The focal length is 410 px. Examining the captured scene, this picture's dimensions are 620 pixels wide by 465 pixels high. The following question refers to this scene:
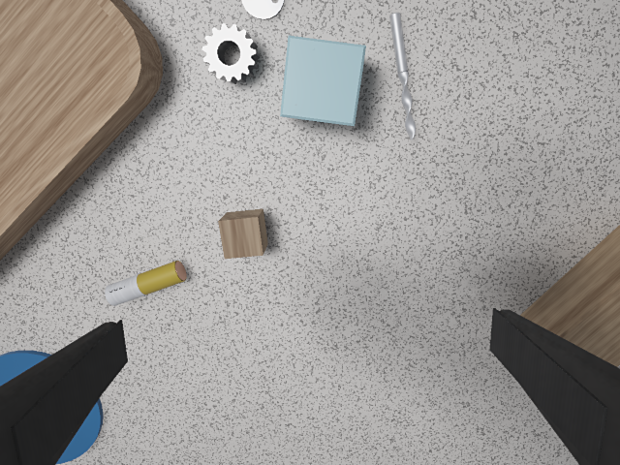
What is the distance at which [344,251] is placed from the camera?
10.33 inches

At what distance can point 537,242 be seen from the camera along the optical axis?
0.258 meters

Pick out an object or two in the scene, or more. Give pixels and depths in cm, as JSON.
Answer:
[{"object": "block", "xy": [322, 80], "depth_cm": 20.0}, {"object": "cube", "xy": [243, 233], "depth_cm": 23.7}, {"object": "battery", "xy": [145, 283], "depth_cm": 25.6}, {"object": "gear", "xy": [220, 49], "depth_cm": 22.2}]

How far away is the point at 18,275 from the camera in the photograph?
0.272 meters

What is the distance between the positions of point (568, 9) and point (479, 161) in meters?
0.091

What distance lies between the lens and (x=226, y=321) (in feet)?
0.910

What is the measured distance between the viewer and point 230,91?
23.8 centimetres

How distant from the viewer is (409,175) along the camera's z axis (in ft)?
0.816

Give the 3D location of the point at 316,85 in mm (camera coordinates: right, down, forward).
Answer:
(3, -72, 201)

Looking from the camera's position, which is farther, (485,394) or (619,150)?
(485,394)

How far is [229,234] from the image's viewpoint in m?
0.237

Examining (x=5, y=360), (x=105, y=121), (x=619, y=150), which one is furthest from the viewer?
(x=5, y=360)

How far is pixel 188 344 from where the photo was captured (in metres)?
0.283

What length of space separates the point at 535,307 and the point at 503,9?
17.9cm

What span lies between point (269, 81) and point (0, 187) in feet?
0.588

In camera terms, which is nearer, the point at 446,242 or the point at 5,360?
the point at 446,242

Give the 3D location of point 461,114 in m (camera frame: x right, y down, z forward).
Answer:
(0.088, -0.069, 0.239)

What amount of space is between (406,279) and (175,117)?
175mm
